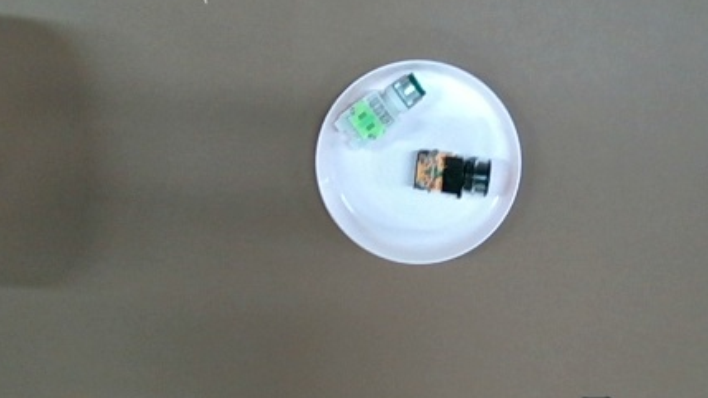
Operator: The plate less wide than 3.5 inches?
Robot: No
